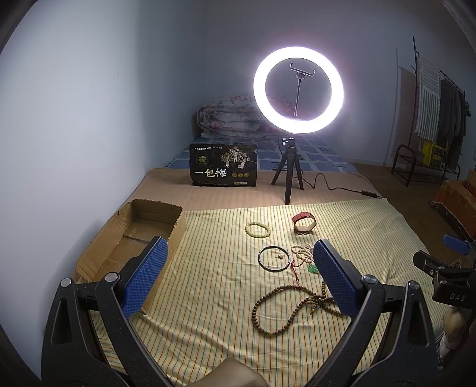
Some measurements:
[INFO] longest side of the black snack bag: 0.23m
